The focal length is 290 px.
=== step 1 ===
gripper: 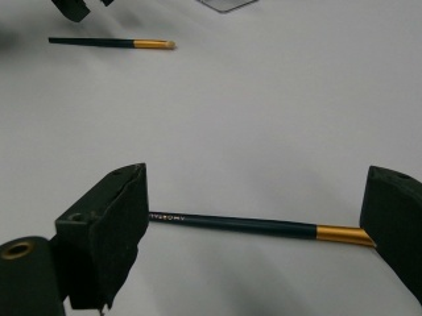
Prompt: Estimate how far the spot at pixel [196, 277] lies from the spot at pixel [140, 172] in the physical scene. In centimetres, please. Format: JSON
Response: {"result_cm": 7.9}

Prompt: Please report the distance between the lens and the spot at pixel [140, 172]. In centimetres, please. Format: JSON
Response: {"result_cm": 9.0}

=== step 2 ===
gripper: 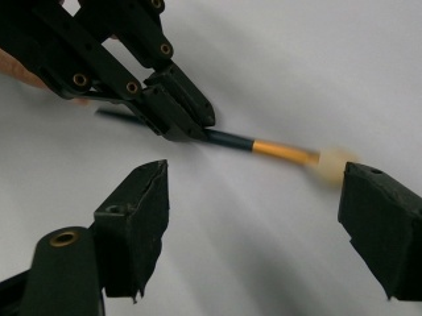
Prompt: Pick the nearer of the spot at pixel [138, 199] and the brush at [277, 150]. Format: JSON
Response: {"result": "spot at pixel [138, 199]"}

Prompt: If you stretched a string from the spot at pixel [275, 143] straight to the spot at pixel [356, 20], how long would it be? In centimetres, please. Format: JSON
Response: {"result_cm": 12.3}

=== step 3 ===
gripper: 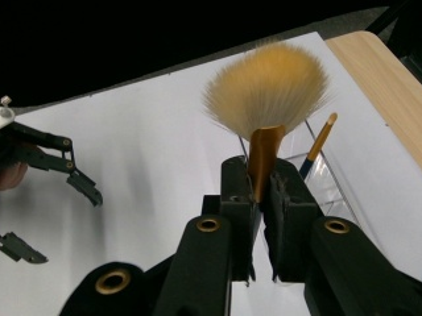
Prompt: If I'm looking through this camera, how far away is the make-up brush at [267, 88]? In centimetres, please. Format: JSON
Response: {"result_cm": 8.2}

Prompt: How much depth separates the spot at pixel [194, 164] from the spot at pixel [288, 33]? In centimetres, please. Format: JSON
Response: {"result_cm": 93.4}

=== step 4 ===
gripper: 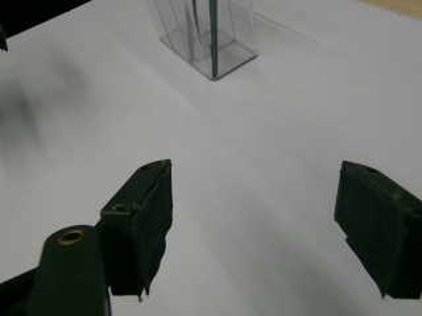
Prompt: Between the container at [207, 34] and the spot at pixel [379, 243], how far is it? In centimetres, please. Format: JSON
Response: {"result_cm": 22.3}

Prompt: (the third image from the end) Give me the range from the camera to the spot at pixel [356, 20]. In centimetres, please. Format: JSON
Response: {"result_cm": 20.4}

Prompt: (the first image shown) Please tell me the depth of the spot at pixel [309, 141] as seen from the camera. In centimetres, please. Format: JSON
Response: {"result_cm": 19.2}

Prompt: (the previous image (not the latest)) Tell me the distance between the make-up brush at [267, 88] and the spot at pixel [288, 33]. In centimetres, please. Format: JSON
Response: {"result_cm": 138.3}

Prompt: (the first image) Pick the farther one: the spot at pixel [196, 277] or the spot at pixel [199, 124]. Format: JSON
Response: {"result": "spot at pixel [199, 124]"}

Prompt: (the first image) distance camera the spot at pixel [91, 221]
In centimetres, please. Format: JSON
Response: {"result_cm": 6.4}

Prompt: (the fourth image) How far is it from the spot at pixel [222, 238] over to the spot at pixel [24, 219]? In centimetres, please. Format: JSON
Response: {"result_cm": 16.7}

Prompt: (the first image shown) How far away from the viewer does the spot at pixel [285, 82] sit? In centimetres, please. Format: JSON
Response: {"result_cm": 23.7}

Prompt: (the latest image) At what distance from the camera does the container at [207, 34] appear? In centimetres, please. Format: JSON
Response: {"result_cm": 24.9}

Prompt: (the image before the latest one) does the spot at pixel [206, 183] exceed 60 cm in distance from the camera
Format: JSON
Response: {"result": false}

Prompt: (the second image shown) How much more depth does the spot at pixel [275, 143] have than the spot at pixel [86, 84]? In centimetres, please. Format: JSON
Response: {"result_cm": 3.3}

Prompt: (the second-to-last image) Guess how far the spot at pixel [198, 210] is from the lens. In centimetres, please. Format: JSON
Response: {"result_cm": 33.4}

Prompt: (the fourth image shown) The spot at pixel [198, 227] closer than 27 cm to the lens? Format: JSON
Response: {"result": true}

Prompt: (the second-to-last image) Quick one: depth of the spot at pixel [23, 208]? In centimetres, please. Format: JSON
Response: {"result_cm": 37.0}

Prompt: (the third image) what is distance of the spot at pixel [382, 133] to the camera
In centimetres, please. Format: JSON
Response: {"result_cm": 35.2}

